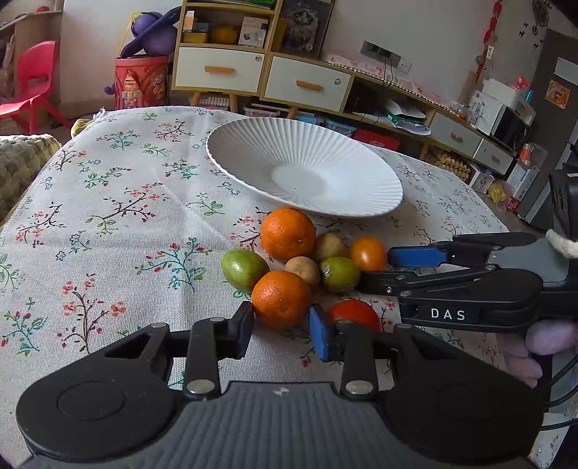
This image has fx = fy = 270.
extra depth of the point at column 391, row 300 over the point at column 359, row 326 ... 4.2 inches
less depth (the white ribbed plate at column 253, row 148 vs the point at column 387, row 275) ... The point at column 387, row 275
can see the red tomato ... Yes
